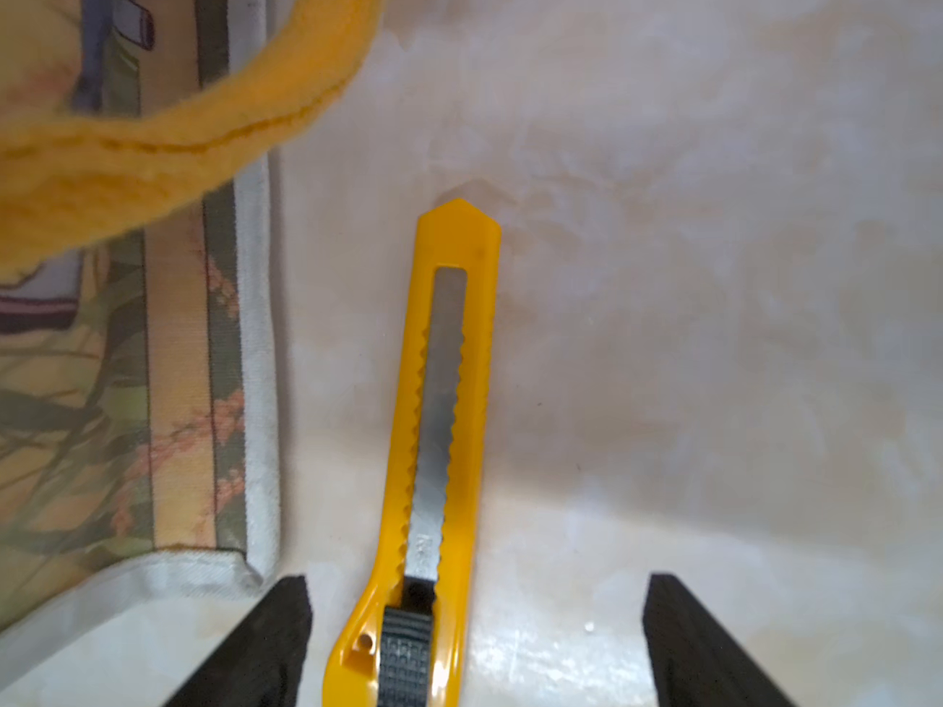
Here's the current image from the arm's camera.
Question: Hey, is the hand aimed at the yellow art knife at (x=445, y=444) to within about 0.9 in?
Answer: Yes.

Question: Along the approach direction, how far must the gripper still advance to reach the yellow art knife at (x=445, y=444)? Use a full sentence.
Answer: The approach depth from the fingertips to the yellow art knife at (x=445, y=444) is about 0.044 m.

